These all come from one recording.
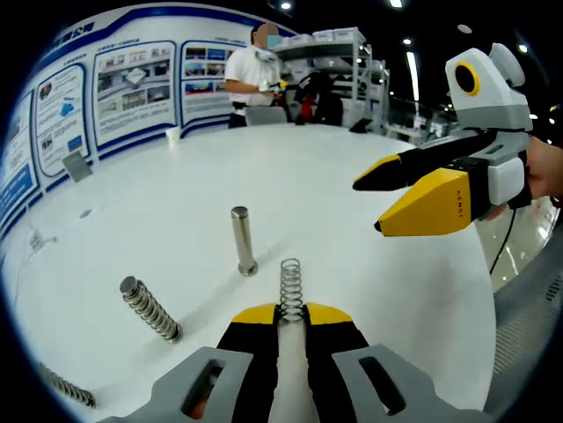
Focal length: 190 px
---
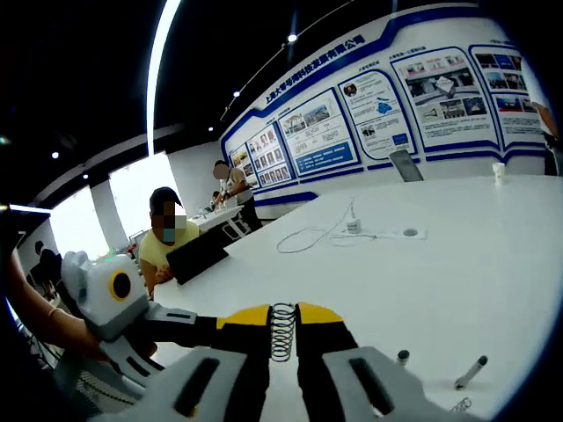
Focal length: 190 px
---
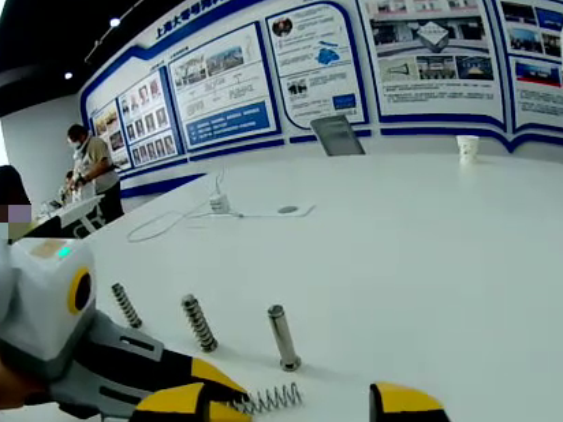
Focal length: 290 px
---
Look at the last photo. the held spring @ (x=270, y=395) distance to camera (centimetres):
17.8
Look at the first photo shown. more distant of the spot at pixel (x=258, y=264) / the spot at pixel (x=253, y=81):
spot at pixel (x=253, y=81)
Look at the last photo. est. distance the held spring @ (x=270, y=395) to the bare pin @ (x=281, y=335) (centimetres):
4.8
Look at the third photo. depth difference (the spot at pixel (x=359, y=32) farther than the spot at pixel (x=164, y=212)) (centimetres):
100.0
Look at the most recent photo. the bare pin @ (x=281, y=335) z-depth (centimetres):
18.9
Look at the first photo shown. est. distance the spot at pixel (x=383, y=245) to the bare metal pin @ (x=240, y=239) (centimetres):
14.6
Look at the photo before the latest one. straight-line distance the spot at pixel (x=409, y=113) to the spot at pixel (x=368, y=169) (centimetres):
90.7
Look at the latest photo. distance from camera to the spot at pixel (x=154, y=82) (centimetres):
289.9
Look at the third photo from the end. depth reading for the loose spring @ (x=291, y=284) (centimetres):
13.6
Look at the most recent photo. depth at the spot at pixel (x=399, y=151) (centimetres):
203.5
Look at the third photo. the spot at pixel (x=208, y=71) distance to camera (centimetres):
253.5
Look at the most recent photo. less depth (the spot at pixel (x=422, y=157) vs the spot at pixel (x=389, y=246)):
spot at pixel (x=389, y=246)
